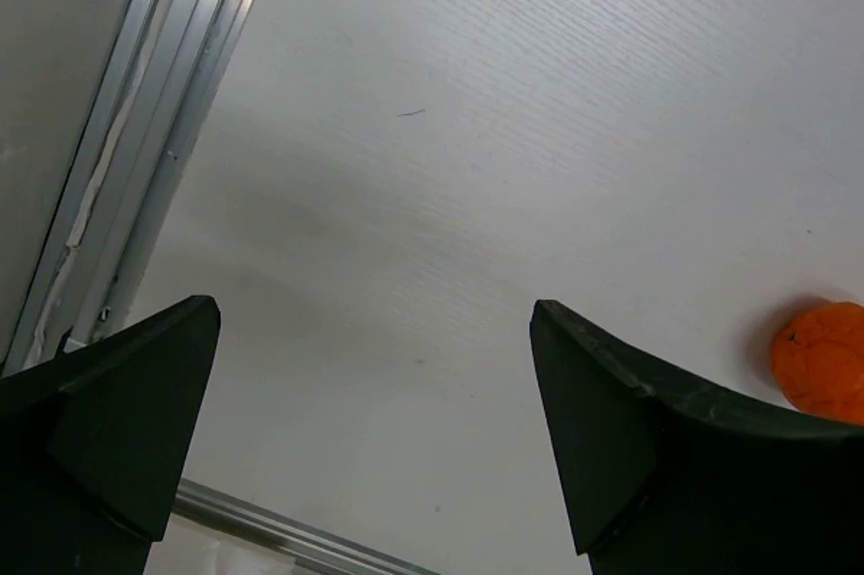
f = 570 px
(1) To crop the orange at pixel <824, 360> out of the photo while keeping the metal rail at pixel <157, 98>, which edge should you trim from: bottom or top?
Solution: bottom
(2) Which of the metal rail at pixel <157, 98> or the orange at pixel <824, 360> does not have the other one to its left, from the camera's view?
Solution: the metal rail
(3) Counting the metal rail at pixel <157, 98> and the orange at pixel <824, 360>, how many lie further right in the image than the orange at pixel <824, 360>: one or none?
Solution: none
